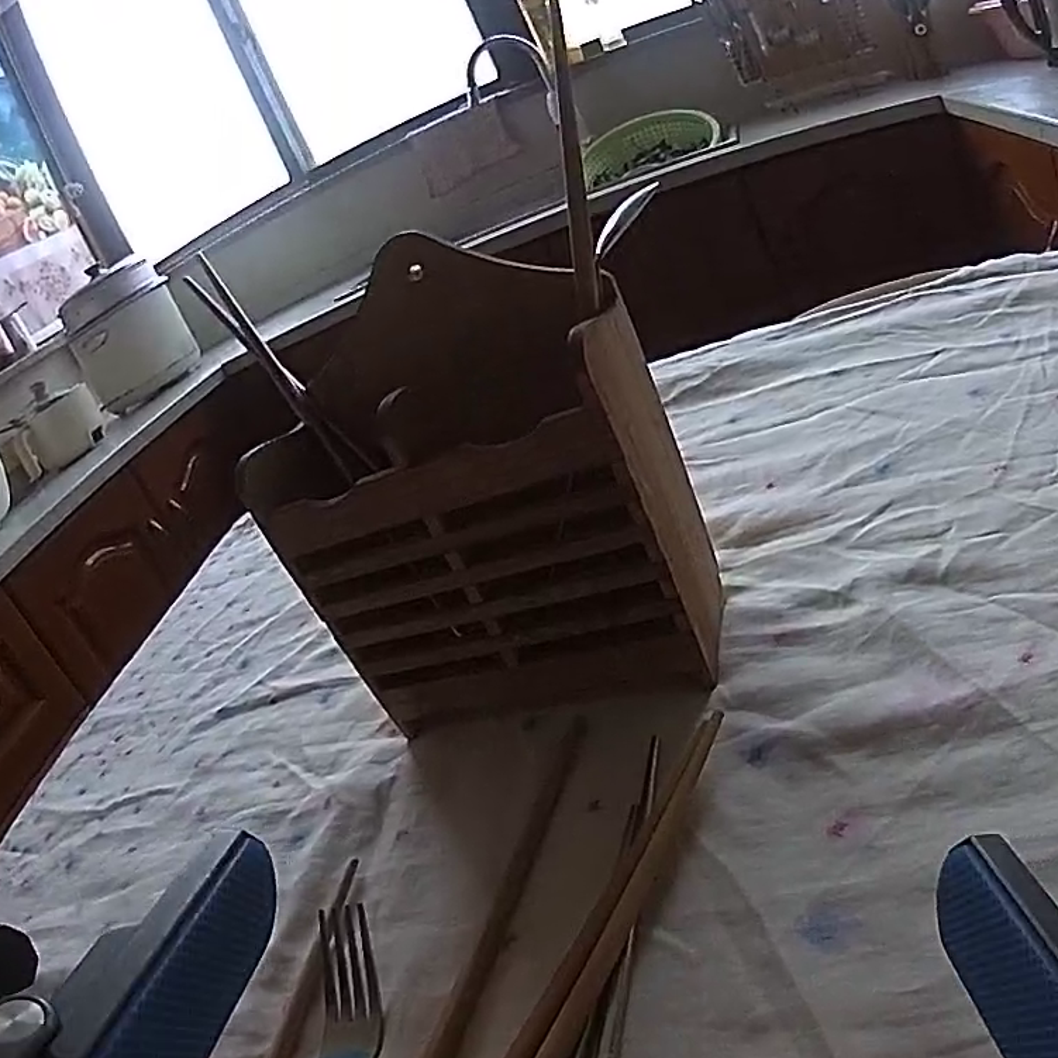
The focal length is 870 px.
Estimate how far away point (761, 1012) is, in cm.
20.2
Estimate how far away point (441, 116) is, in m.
1.905
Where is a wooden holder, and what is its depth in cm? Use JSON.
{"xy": [530, 559], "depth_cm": 30.1}
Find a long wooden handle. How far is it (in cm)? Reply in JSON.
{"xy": [640, 891], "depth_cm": 24.2}
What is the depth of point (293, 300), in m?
2.076
